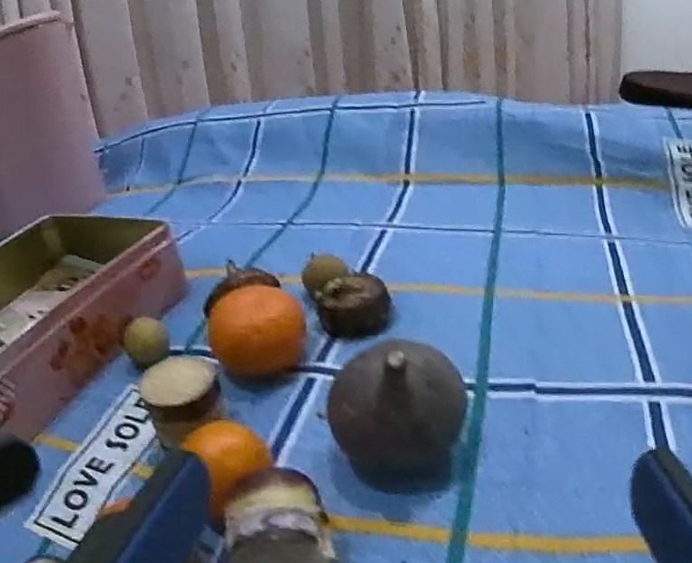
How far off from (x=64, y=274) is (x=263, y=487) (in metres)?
0.31

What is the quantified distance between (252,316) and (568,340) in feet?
0.49

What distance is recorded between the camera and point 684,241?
32.6 cm

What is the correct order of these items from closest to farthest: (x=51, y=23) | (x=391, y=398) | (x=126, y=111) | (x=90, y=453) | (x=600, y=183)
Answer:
1. (x=391, y=398)
2. (x=90, y=453)
3. (x=600, y=183)
4. (x=51, y=23)
5. (x=126, y=111)

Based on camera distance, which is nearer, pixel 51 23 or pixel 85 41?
pixel 51 23

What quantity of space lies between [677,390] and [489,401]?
0.09m

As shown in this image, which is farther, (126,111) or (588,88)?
(588,88)

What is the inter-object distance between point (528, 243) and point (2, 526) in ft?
1.10

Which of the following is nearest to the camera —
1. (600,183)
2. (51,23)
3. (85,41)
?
(600,183)

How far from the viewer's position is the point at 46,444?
23.5 cm

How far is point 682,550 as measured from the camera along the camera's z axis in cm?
7.3

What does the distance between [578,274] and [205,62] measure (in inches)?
44.26

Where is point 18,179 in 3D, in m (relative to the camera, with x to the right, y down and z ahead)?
(-0.333, -0.104, 0.485)

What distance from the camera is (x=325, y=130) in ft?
1.64

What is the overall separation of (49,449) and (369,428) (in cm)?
16.2

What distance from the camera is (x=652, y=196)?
14.85 inches

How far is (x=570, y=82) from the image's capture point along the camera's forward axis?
2103 mm

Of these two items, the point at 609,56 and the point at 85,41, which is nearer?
the point at 85,41

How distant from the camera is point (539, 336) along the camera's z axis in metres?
0.26

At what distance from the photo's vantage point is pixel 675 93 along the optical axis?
168.6cm

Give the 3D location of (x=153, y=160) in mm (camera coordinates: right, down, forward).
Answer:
(-213, -132, 574)

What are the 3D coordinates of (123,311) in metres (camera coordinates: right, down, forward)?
(-0.127, 0.016, 0.299)

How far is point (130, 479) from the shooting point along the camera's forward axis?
211 millimetres
